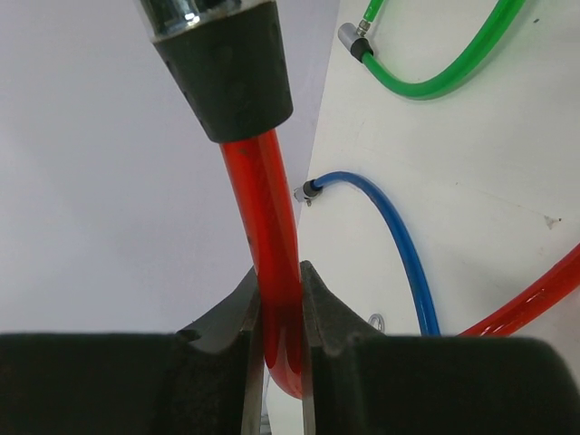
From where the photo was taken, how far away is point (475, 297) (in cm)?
21.9

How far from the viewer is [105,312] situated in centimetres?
59.3

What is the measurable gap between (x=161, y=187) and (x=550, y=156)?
19.57 inches

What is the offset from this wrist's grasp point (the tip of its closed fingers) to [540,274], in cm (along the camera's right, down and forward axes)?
(13.1, 0.8, 2.9)

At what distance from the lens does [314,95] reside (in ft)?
1.80

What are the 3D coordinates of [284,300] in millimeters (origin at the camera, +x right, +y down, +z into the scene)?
(-2, 22, 98)

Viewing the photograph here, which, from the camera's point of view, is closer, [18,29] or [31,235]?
[18,29]

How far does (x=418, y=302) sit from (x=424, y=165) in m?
0.11

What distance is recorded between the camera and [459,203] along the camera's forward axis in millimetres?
239

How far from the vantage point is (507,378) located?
0.03m

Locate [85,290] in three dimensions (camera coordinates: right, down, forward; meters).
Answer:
(-0.339, 0.111, 0.572)

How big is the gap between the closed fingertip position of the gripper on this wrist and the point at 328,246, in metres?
0.33

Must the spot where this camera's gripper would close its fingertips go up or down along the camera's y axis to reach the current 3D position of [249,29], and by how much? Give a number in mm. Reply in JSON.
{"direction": "up", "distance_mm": 49}

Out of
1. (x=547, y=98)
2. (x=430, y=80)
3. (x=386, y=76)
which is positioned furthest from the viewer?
(x=386, y=76)

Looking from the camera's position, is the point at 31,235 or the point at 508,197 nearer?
the point at 508,197

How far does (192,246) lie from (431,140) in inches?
16.95

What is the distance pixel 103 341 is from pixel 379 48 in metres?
0.41

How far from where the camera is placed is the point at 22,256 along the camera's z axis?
1.744 ft

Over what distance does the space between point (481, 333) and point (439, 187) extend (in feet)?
0.39

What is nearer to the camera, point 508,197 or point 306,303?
point 306,303

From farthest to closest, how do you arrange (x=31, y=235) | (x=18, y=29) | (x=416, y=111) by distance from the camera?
(x=31, y=235)
(x=18, y=29)
(x=416, y=111)

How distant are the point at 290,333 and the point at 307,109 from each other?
49.8 centimetres

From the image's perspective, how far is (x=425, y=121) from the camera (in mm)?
285

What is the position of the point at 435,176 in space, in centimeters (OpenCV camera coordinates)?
(10.8, -3.5, 26.6)

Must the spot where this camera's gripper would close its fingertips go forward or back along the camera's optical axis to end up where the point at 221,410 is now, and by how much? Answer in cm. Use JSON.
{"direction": "back", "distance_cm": 9.4}

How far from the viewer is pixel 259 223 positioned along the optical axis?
0.272ft

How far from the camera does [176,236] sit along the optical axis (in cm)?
57.6
